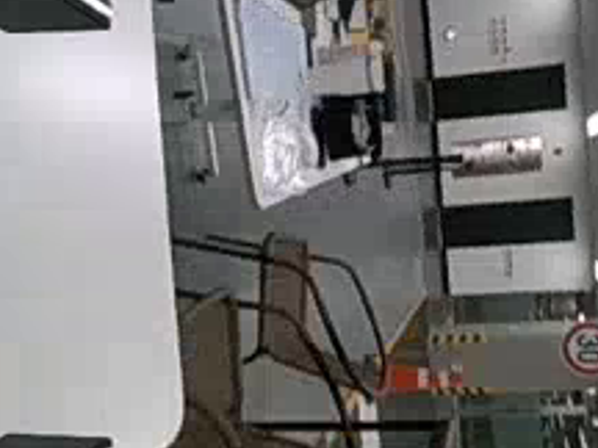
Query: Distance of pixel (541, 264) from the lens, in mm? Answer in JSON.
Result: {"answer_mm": 9844}
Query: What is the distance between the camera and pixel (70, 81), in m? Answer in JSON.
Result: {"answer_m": 0.571}
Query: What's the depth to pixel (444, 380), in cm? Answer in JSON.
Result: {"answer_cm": 469.7}
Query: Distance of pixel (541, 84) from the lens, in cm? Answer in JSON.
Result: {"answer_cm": 957.5}
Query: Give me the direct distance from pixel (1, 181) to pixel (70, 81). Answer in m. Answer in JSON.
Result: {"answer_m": 0.123}
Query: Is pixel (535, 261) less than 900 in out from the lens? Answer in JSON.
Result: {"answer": true}
